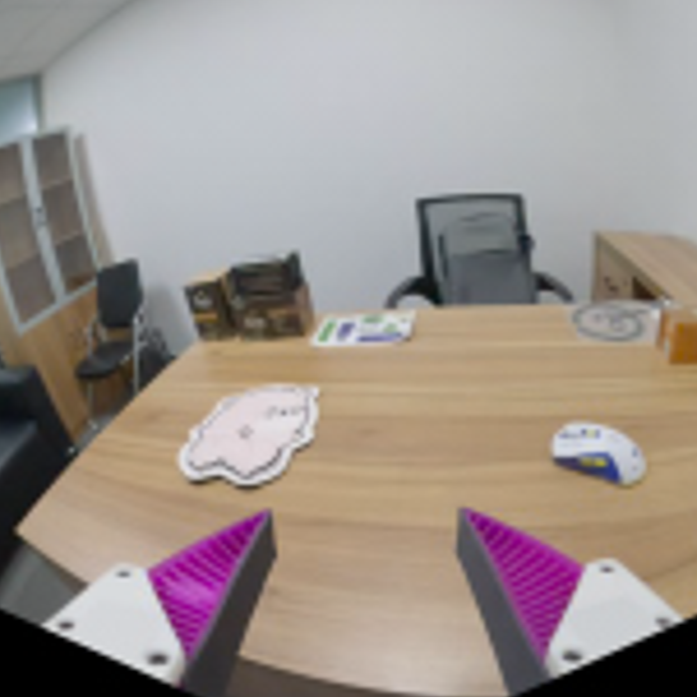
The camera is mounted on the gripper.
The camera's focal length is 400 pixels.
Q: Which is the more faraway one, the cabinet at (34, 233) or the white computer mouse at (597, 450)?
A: I think the cabinet.
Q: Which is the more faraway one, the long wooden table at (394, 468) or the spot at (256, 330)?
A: I think the spot at (256, 330).
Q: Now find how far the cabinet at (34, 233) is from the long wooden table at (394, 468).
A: That's roughly 239.7 centimetres.
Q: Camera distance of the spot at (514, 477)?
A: Looks like 40.6 centimetres.
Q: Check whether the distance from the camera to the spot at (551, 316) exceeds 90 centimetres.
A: No
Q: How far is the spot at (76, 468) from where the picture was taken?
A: Its depth is about 54.4 centimetres.
